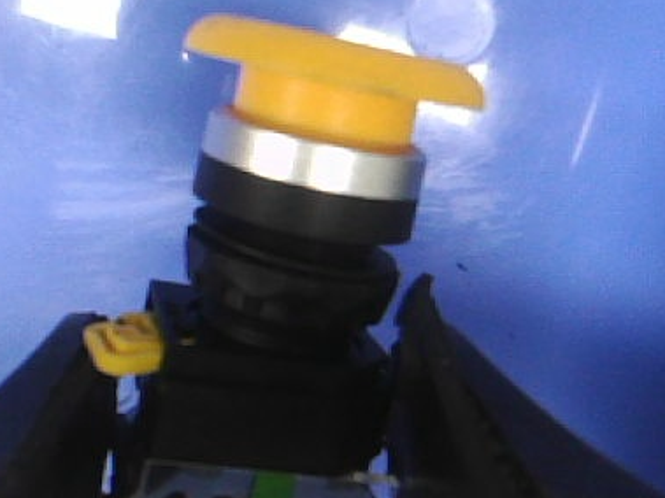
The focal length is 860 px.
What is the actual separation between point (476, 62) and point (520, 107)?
0.012m

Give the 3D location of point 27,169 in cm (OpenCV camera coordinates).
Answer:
(-5.6, -1.5, 15.5)

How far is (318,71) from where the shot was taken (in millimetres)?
107

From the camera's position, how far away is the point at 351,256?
11.5 centimetres

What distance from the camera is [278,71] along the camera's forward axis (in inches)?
4.30

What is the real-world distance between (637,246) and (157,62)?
95 millimetres

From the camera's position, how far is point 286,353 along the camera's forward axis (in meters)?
0.112

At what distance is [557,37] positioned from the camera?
157mm

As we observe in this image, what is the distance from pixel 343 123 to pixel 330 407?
0.120 ft

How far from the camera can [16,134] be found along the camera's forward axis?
0.501ft

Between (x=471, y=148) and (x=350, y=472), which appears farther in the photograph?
(x=471, y=148)

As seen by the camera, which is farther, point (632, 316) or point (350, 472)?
point (632, 316)

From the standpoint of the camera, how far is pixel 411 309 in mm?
125

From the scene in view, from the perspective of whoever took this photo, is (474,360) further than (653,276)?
No

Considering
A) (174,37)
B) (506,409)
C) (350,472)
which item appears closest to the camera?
(506,409)

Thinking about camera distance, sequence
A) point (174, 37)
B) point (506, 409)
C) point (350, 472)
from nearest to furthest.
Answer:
point (506, 409) < point (350, 472) < point (174, 37)

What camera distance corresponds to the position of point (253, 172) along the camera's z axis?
10.9 cm

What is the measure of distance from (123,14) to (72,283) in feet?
0.168

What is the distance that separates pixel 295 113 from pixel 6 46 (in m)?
0.069

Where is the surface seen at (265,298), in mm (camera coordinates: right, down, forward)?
(-8, 6, 109)

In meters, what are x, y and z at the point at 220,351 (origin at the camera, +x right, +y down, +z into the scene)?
(-0.014, 0.013, 0.108)

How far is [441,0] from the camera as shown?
153 millimetres
